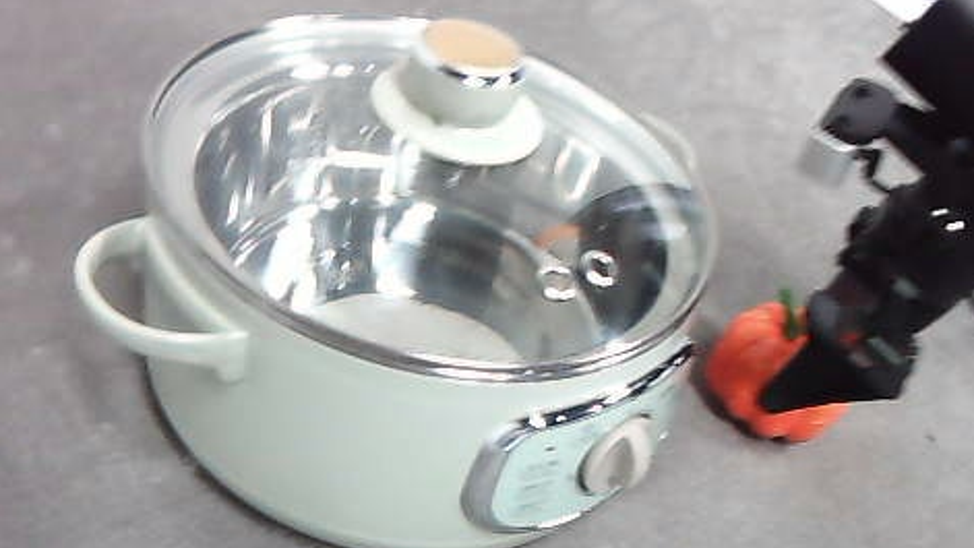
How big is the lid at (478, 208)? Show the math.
Real size ≈ 23.7 cm
Edges: (157, 101), (702, 283)
Size in the image = sqrt((702 - 157)^2 + (283 - 101)^2) = 575 px
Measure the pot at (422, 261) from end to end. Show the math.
Real size ≈ 23.4 cm
Edges: (143, 153), (670, 416)
Size in the image = sqrt((670 - 143)^2 + (416 - 153)^2) = 589 px
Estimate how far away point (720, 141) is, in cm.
76.4
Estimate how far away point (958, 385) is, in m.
0.627
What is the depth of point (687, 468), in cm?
51.6
